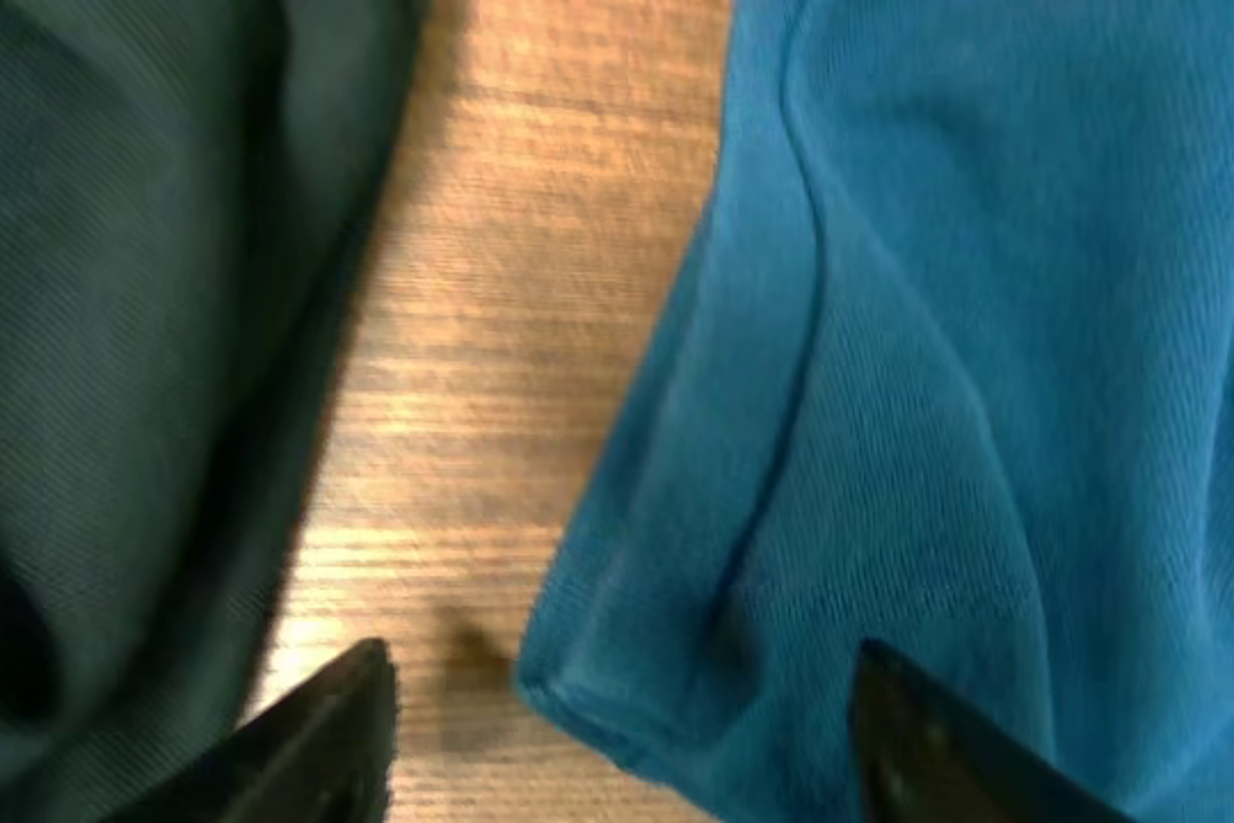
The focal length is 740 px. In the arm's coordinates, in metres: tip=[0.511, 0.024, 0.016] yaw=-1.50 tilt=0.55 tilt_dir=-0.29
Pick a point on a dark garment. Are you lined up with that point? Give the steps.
Dark garment: at (142, 138)
Going straight down, the gripper lands at: (607, 653)
Gap right in the picture ≈ -0.057 m
Gap up in the picture ≈ 0.063 m
Picture right, in the arm's axes = (cos(yaw), sin(yaw)) = (cos(-1.50), sin(-1.50)) = (0.071, -0.997)
Picture up, in the arm's axes = (-sin(yaw), cos(yaw)) = (0.997, 0.071)
Move = gap right · picture right + gap up · picture up = -0.057 · (0.071, -0.997) + 0.063 · (0.997, 0.071) = (0.059, 0.061) m
Target = tip + move = (0.511, 0.024) + (0.059, 0.061) = (0.570, 0.085) m
Length of the move = √(0.059² + 0.061²) = 0.085 m
Lined up (within 0.02 m)? 0.085 ≥ 0.02, so no
